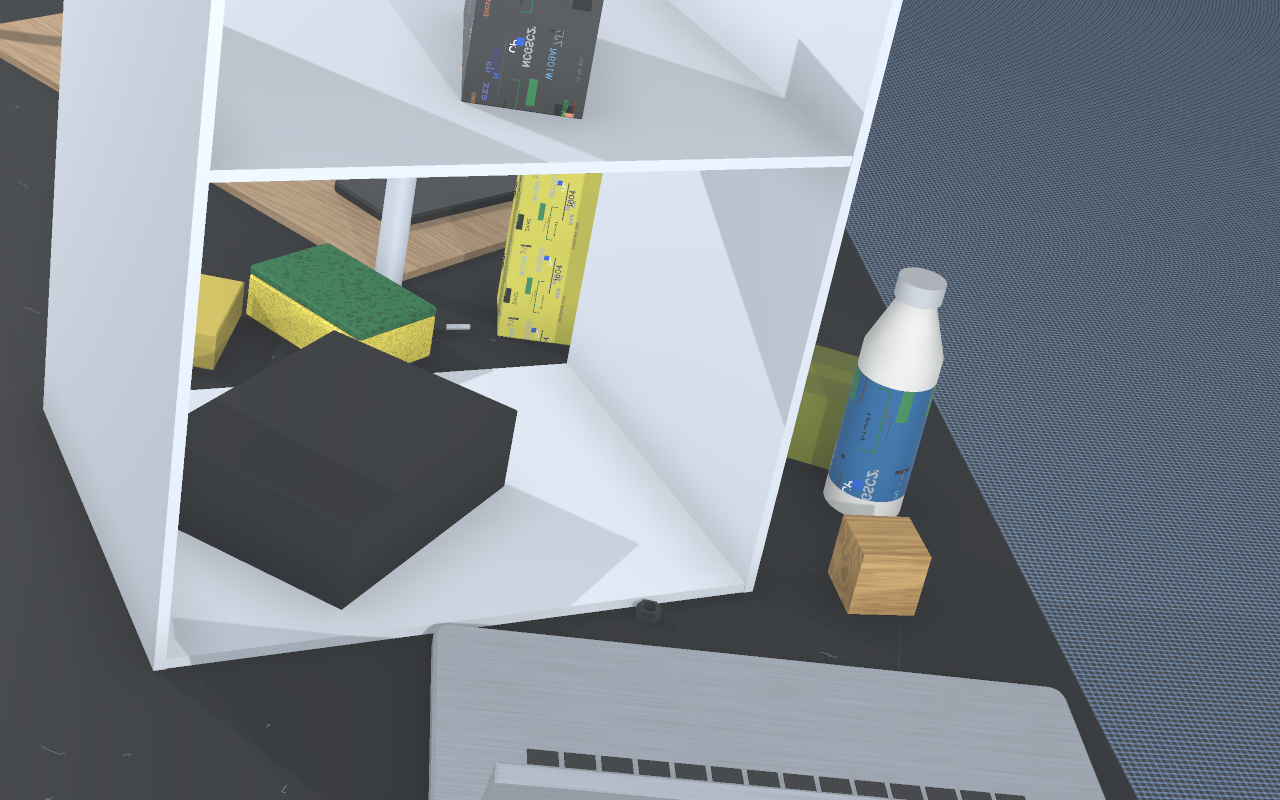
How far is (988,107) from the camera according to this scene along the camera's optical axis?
473.2cm

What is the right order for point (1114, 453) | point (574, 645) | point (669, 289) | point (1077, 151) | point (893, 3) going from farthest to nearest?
point (1077, 151)
point (1114, 453)
point (669, 289)
point (574, 645)
point (893, 3)

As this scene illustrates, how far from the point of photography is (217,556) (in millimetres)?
1162

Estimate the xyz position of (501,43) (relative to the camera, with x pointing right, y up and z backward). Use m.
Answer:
(-0.069, 0.179, -1.052)

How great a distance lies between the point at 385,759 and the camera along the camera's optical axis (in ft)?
3.442

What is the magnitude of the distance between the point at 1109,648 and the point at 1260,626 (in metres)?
0.274

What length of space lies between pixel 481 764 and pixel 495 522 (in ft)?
0.751

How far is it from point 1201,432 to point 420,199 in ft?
7.335

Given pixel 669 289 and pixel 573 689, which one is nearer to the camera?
pixel 573 689

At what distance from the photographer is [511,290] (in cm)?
144.0

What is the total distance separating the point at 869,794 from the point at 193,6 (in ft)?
1.680

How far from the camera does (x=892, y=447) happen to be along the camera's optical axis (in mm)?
1307

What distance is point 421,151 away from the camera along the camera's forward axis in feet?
3.294

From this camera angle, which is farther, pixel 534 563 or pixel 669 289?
pixel 669 289

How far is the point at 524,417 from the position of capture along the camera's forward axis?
1.355 metres

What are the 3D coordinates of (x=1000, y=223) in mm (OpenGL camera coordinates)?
(714, 350, -4155)

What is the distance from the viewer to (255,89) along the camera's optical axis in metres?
1.033
